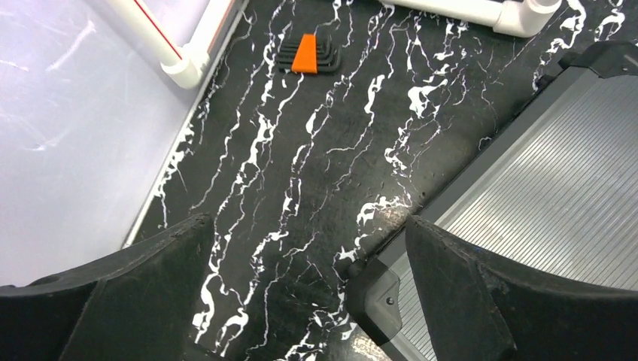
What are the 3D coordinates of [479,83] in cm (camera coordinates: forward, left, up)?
(37.8, -19.5, 11.7)

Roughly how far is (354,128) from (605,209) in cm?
23.9

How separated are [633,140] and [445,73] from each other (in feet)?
0.621

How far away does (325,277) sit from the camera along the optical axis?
356 mm

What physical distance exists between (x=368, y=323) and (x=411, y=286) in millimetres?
43

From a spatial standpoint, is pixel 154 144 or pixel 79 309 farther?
pixel 154 144

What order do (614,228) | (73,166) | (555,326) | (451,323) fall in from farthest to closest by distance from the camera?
(73,166) > (614,228) > (451,323) > (555,326)

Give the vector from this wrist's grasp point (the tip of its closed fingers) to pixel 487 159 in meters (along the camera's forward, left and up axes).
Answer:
(0.119, -0.147, 0.038)

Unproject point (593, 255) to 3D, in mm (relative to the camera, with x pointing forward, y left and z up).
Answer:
(241, -211, -54)

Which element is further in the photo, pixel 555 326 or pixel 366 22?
pixel 366 22

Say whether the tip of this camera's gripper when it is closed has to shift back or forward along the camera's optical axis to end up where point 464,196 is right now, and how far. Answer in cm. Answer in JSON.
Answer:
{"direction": "forward", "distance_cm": 11.2}

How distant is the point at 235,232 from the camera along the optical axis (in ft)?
1.241

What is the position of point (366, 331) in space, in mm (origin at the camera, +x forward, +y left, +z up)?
(255, -42, -116)

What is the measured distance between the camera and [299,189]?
0.379 m

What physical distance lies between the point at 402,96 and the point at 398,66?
0.040 metres

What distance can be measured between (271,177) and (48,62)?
0.745 feet

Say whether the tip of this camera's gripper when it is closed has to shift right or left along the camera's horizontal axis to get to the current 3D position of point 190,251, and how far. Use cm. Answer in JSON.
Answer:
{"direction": "left", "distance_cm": 4.4}

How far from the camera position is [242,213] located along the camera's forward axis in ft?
1.252

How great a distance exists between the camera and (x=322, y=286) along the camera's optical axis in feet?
1.164

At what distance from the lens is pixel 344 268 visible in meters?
0.356

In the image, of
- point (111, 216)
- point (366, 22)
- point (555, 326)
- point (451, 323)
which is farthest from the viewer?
point (366, 22)

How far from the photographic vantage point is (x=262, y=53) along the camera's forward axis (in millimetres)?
420

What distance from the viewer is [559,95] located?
26.8cm

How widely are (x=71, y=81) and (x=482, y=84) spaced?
0.423m

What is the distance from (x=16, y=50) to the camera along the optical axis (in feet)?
0.787

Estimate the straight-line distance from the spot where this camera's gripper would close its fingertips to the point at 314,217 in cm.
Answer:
22.2

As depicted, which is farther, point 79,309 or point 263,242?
point 263,242
